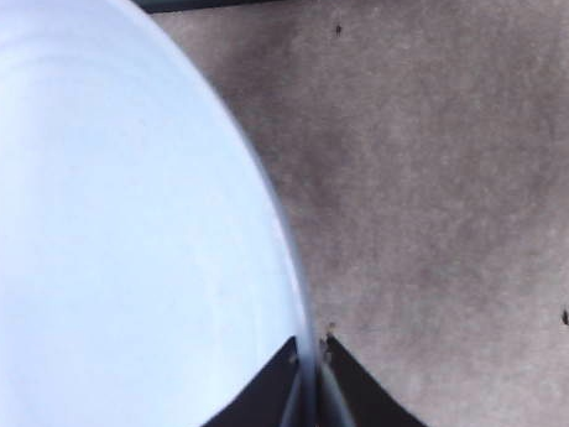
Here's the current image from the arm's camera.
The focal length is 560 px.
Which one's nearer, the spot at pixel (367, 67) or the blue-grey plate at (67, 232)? the blue-grey plate at (67, 232)
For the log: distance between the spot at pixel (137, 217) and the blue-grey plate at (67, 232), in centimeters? about 3.0 cm
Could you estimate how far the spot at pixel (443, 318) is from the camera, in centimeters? about 23.4 cm
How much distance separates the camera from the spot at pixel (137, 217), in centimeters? about 17.0 cm
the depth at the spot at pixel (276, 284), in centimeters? about 14.7 cm
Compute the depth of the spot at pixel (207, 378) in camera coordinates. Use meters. about 0.166 m
